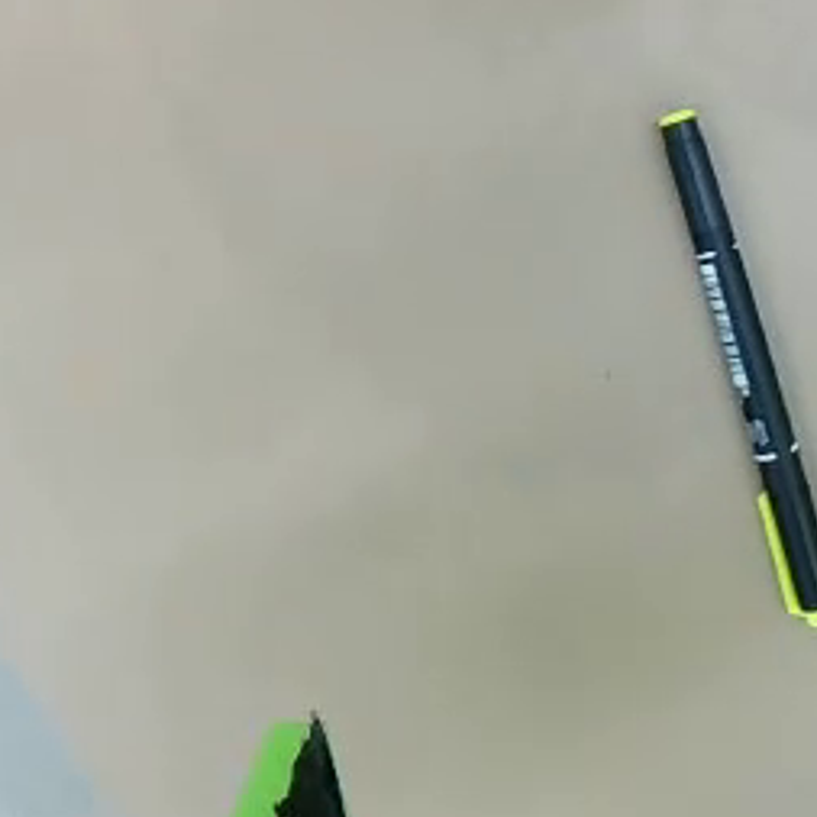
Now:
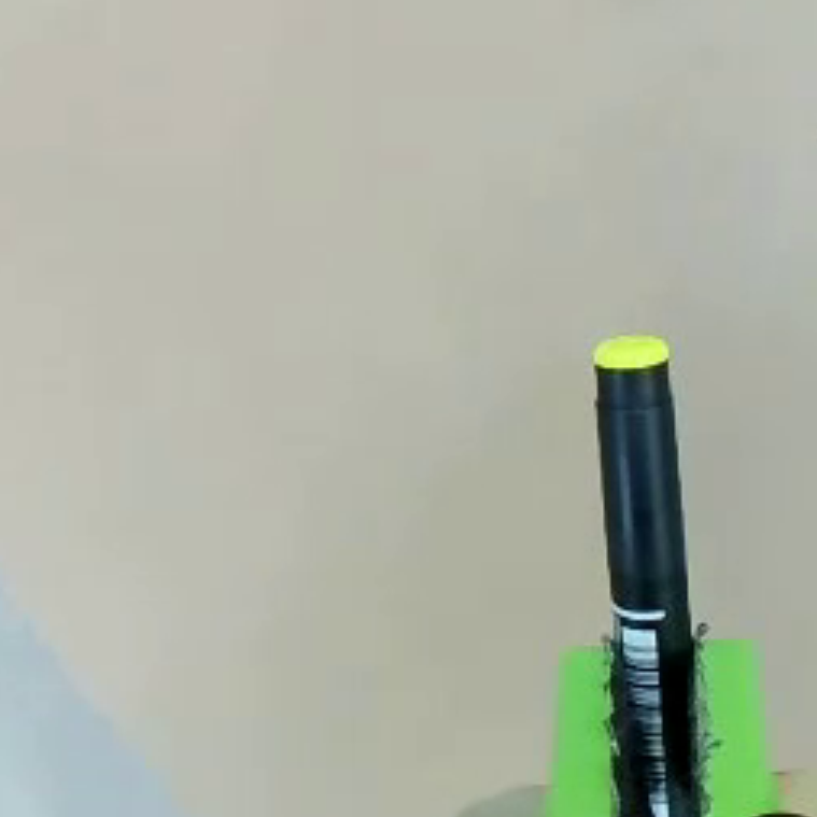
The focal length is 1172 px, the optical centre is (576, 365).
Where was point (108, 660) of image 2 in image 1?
[31, 584]
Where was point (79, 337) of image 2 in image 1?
[71, 100]
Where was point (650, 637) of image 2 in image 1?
moved
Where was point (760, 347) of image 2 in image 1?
out of view
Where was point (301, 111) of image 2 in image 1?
out of view
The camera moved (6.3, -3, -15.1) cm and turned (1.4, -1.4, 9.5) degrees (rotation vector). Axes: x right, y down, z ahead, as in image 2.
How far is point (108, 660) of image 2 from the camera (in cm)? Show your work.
In image 1: (31, 584)
Lens distortion: too large to triangulate
Estimated depth ≈ 47.1 cm
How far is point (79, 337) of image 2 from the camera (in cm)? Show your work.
In image 1: (71, 100)
Lens distortion: too large to triangulate
Estimated depth ≈ 44.8 cm
